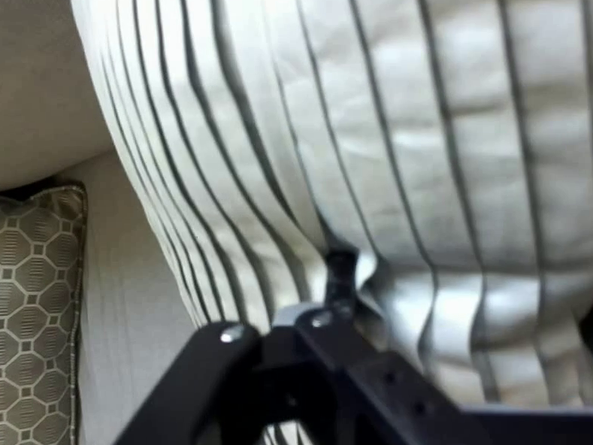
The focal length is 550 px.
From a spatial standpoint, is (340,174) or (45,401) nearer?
(340,174)

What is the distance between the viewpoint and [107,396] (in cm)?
81.8

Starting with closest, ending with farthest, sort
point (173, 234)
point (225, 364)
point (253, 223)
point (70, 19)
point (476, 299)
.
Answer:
point (225, 364) < point (476, 299) < point (253, 223) < point (173, 234) < point (70, 19)

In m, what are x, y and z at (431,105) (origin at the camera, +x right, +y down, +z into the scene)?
(0.030, -0.026, 0.119)

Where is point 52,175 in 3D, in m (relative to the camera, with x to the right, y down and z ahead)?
(-0.352, -0.068, 0.848)

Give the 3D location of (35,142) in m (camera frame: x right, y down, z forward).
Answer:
(-0.271, -0.084, 0.614)

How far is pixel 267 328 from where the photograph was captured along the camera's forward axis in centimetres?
18.2

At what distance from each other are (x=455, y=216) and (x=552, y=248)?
0.025 metres

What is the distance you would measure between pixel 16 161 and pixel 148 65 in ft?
1.898

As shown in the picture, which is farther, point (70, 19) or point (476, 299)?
point (70, 19)

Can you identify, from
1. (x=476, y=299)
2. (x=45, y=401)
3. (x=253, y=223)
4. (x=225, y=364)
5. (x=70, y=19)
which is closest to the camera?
(x=225, y=364)

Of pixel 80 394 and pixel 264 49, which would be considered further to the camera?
pixel 80 394

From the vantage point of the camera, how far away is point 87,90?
0.493 meters

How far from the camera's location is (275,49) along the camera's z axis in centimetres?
13.3

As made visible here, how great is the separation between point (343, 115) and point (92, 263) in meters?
0.743

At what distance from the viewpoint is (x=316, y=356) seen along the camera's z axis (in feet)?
0.355

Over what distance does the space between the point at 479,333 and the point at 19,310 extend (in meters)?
0.809

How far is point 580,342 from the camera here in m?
0.145

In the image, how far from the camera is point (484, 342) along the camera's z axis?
0.139 m

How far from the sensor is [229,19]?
13.9 centimetres

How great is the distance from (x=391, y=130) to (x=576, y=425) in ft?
0.237

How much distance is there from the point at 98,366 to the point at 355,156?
0.789m

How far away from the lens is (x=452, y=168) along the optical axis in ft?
0.407
